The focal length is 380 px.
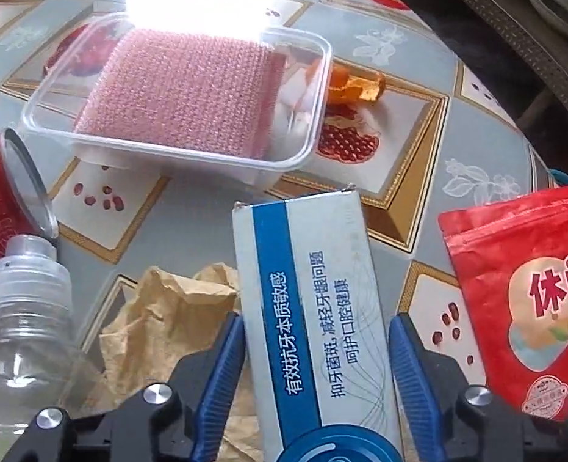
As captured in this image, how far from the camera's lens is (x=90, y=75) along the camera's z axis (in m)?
0.239

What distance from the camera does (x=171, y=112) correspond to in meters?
0.180

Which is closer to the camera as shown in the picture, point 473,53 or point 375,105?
point 375,105

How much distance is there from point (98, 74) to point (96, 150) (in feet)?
0.369

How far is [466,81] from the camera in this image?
10.38 inches

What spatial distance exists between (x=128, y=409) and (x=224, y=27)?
28.4 cm

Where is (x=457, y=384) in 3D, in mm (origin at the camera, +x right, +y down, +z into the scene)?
(43, 39, 82)

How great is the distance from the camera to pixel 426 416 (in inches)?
3.00

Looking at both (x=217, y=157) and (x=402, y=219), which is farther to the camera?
(x=402, y=219)

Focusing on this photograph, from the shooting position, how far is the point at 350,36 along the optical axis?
27.7cm

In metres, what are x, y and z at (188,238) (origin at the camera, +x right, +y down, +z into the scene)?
(-0.050, 0.004, 0.190)

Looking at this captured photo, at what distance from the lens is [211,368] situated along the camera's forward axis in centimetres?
9.3

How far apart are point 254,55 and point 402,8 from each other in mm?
211

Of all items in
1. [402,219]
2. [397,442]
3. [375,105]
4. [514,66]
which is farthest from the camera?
[514,66]

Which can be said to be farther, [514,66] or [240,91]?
[514,66]

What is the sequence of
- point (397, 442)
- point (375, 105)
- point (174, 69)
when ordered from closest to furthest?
point (397, 442)
point (174, 69)
point (375, 105)

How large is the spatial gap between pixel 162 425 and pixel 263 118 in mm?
159

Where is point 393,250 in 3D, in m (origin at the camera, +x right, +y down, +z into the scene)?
(0.059, 0.010, 0.197)

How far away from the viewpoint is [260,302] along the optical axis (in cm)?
11.5

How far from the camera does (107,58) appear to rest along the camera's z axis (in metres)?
0.247

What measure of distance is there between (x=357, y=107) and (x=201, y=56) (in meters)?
0.110

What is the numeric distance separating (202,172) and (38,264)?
89 mm

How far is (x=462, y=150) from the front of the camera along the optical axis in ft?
0.756
